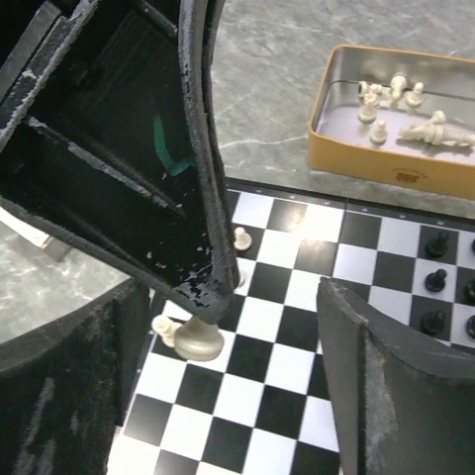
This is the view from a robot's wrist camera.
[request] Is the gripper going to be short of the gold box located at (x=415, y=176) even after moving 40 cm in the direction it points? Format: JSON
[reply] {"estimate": false}
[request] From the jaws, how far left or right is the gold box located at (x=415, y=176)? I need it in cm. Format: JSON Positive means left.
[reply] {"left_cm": -15}
